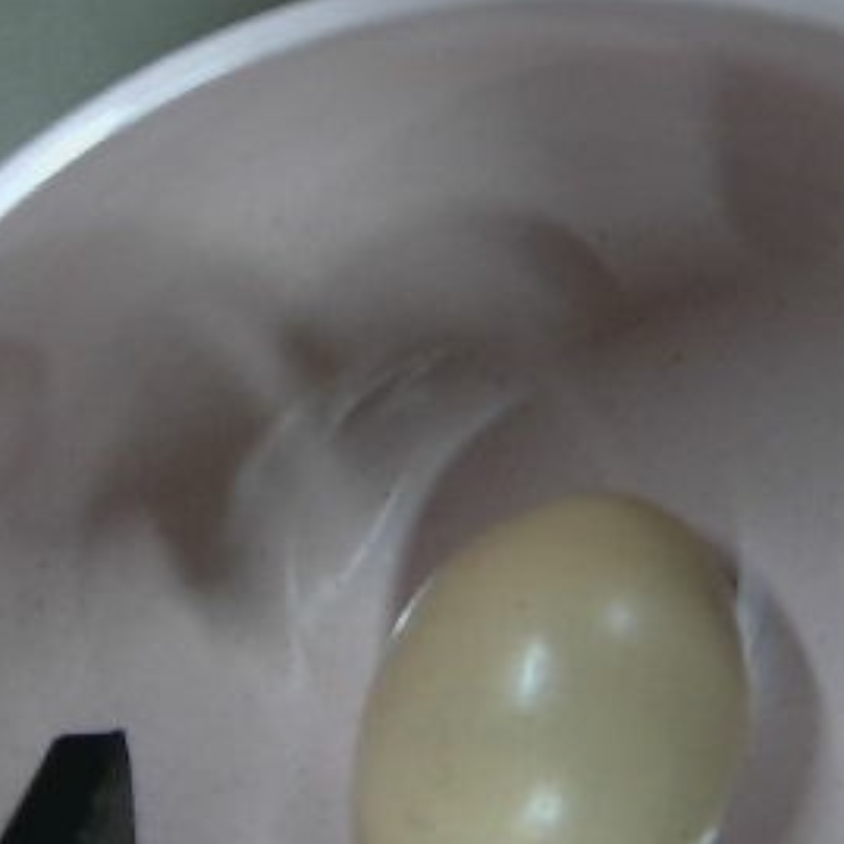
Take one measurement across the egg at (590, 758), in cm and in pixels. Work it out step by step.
Real span ≈ 4.2 cm
Edge pixels: (378, 677), (727, 811)
Span in the image = sqrt((727 - 378)^2 + (811 - 677)^2) = 374 px
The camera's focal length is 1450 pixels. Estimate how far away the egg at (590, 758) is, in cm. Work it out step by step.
Distance = focal length * real span / span in the image = 1450 * 4.2 / 374 = 16.3 cm
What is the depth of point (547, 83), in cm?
14.0
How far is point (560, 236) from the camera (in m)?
0.169
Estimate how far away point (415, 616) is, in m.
0.173
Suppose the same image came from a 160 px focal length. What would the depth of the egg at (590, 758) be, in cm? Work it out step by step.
Distance = focal length * real span / span in the image = 160 * 4.2 / 374 = 1.8 cm
